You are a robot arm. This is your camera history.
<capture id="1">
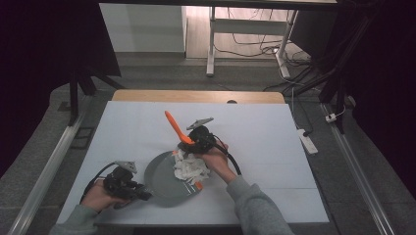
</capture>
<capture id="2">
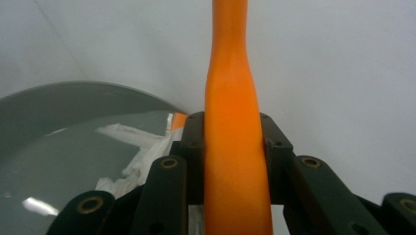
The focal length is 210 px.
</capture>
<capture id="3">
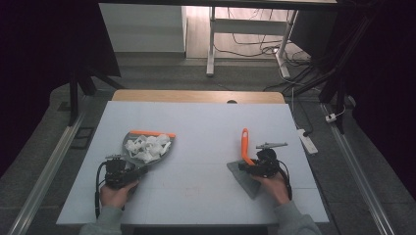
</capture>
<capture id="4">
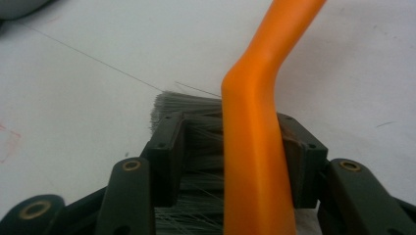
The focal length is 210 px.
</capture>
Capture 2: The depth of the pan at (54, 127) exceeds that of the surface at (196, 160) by 4 in.
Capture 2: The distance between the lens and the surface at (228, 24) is 4 in.
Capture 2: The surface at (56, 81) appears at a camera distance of 7 in.
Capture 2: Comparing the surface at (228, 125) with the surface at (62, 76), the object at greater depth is the surface at (62, 76).
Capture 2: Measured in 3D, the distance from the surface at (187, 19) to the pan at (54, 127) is 6 in.
